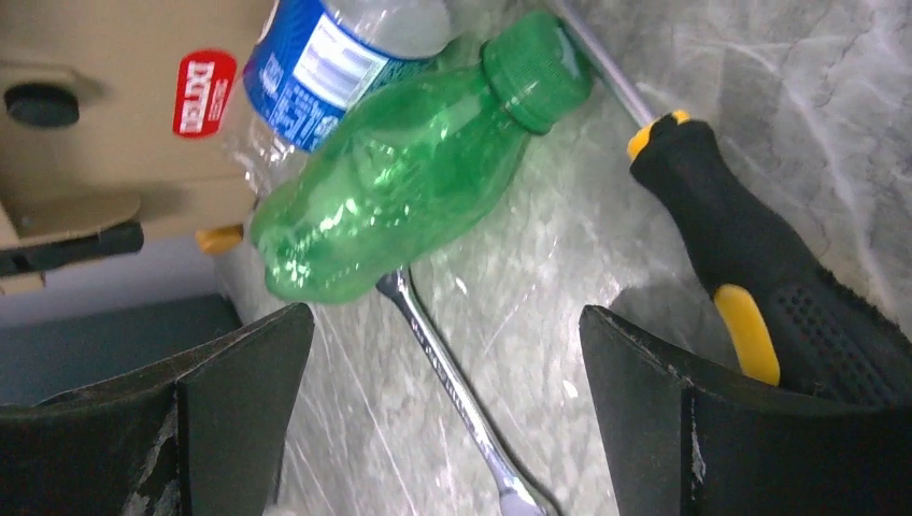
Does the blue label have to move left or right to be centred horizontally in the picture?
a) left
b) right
b
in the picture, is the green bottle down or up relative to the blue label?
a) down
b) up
a
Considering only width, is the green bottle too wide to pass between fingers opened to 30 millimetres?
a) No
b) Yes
b
